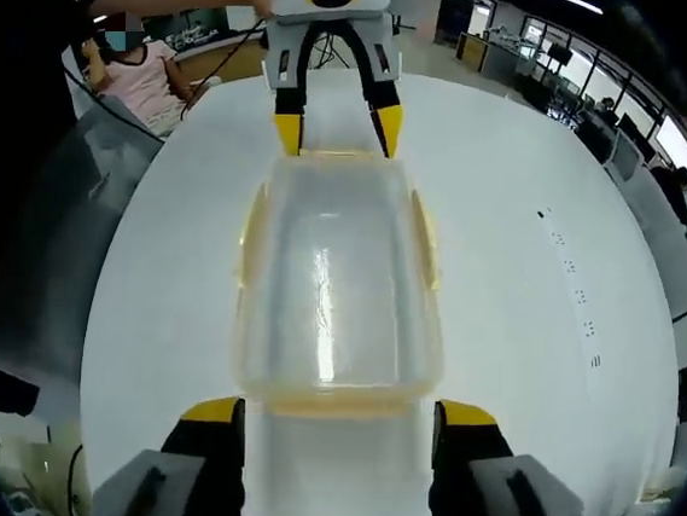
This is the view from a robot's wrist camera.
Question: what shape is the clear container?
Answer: It's a rectangle with rounded corners.

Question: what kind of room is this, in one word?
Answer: Office

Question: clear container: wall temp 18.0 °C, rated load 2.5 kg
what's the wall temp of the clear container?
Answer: The wall temp is 18.0 °C.

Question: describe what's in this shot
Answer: A clear plastic container with yellowish edges sits on a white table between black and yellow gripper fingers, with a person seated and an office in the background.

Question: Measured from the camera, is the container at column 336, row 278 farther than the spot at pixel column 274, row 424?
Answer: Yes.

Question: Need depth of the spot at pixel column 435, row 248 from the camera. (in cm) Leave out the unit.
Answer: 23.6

